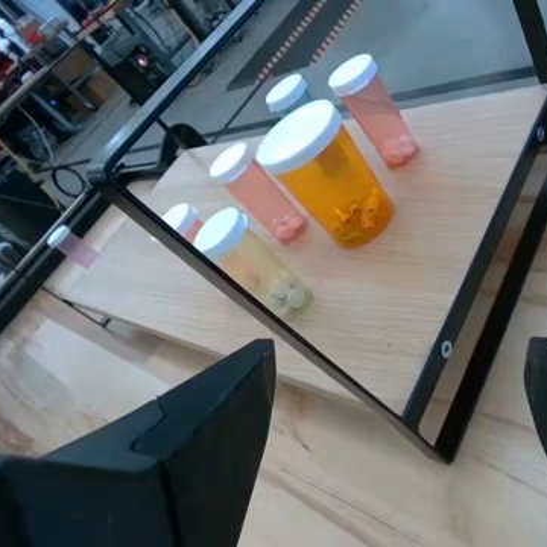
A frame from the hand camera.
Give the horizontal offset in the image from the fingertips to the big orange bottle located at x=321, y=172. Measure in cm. left: 2.3 cm
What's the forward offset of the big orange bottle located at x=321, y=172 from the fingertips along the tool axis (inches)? approximately 5.3 in
